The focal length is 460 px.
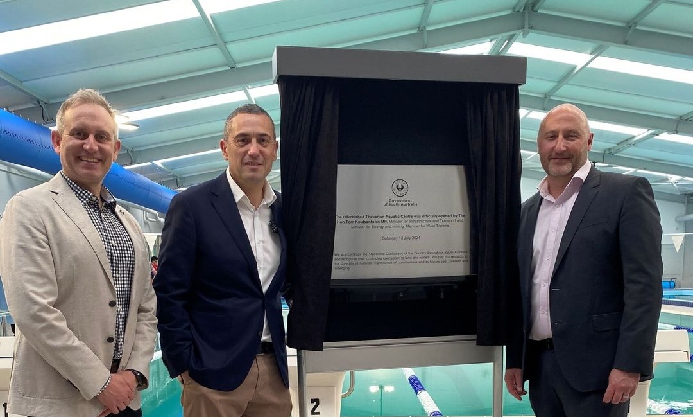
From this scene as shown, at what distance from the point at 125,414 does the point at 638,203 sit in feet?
6.19

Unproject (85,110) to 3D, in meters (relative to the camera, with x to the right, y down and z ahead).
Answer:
(-0.81, -0.30, 1.42)

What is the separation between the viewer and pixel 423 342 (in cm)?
181

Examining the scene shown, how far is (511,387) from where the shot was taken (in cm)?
190

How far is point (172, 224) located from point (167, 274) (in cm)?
17

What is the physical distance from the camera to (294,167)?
1658 mm

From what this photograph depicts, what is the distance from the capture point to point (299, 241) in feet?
5.43

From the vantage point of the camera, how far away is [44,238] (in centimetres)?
130

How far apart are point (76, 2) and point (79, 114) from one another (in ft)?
12.2

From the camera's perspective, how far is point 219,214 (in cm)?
160

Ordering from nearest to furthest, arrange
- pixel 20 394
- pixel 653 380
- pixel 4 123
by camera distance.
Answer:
pixel 20 394 < pixel 4 123 < pixel 653 380

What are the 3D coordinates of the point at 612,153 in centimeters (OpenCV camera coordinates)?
(796, -163, 1373)

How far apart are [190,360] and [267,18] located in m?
4.76

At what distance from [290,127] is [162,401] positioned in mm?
4481

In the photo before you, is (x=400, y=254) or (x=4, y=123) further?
(x=4, y=123)

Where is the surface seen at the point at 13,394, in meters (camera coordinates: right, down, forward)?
(-0.94, 0.52, 1.29)

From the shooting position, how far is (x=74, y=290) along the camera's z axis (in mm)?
1348

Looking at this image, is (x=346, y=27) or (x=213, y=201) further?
(x=346, y=27)

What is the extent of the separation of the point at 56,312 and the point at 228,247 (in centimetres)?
52

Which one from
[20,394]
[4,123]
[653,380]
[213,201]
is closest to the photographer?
[20,394]

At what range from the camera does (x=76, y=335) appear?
1342 mm

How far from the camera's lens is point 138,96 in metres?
6.54

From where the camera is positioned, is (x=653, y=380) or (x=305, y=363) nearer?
(x=305, y=363)
